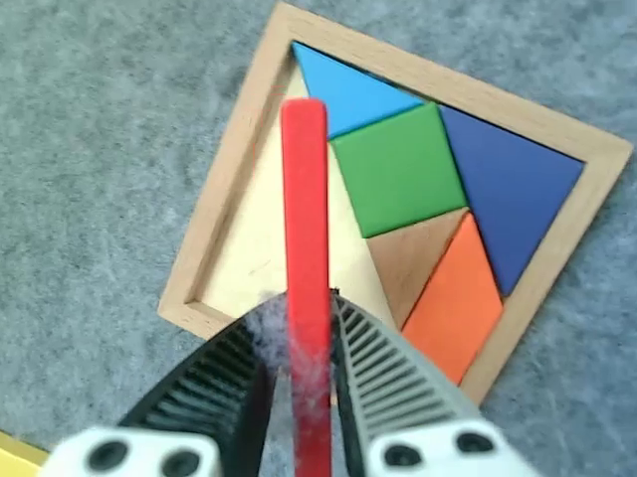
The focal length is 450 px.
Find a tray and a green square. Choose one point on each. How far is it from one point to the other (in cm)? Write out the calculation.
Tray: pixel (447, 89), depth ≈ 13.1 cm
Green square: pixel (398, 170), depth ≈ 13.9 cm
Gap in the image plane ≈ 2.6 cm
Depth gap = 13.9 - 13.1 = 0.8 cm
Total distance = √(gap in the image plane² + depth gap²) = √(2.6² + 0.8²) = 2.7 cm
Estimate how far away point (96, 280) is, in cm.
18.3
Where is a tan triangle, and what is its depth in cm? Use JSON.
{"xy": [412, 262], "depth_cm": 14.3}
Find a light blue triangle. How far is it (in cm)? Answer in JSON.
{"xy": [348, 89], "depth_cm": 13.6}
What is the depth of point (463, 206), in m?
0.14
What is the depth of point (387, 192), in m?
0.14
